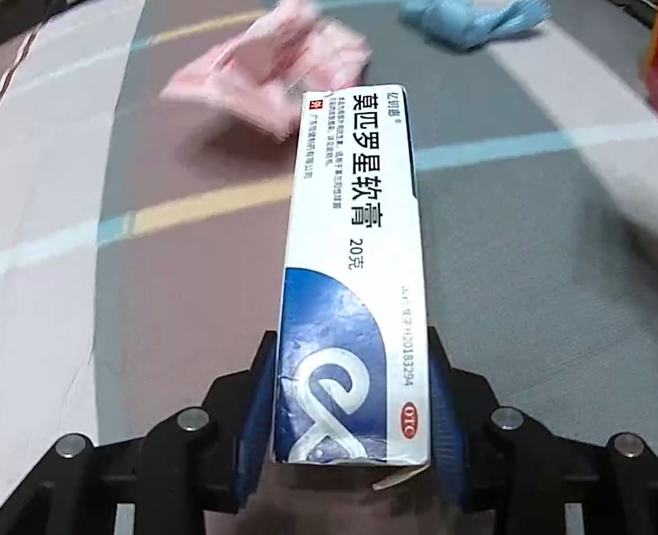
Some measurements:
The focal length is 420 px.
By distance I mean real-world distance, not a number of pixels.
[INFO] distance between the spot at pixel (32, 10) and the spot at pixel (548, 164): 173.8 centimetres.
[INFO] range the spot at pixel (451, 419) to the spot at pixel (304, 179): 8.6 centimetres.
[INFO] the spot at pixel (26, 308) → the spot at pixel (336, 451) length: 17.6 centimetres.
